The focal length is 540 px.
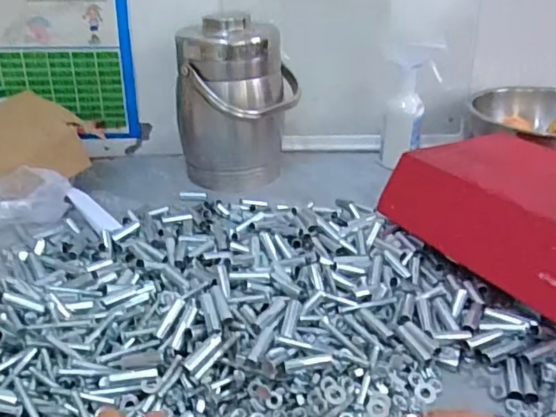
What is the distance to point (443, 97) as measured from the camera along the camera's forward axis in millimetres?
956

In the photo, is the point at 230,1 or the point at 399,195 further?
the point at 230,1

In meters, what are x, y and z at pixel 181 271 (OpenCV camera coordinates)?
(-0.102, 0.067, 0.569)

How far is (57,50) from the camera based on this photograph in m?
0.842

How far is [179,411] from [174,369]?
0.032 metres

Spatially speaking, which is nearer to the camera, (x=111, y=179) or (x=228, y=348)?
(x=228, y=348)

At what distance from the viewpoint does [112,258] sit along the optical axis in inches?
23.64

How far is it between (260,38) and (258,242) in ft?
1.024

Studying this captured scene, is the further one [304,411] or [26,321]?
[26,321]

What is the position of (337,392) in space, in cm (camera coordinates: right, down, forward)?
(4.7, 14.6, 43.1)

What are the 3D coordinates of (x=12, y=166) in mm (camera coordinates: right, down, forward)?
(-345, -55, 684)

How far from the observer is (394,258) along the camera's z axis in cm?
57.9

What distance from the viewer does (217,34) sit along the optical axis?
0.743 metres

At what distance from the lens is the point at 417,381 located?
455mm

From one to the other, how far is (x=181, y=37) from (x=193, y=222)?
10.60 inches

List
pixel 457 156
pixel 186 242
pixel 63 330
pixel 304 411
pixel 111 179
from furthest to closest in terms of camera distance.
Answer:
pixel 111 179 → pixel 457 156 → pixel 186 242 → pixel 63 330 → pixel 304 411

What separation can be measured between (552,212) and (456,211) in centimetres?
9.7

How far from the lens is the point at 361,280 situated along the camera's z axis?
559mm

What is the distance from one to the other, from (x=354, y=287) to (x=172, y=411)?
0.216 m

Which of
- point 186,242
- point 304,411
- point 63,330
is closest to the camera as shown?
point 304,411

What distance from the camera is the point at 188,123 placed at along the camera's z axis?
780mm

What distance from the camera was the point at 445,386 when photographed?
462 mm

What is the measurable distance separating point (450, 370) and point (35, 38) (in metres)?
0.758
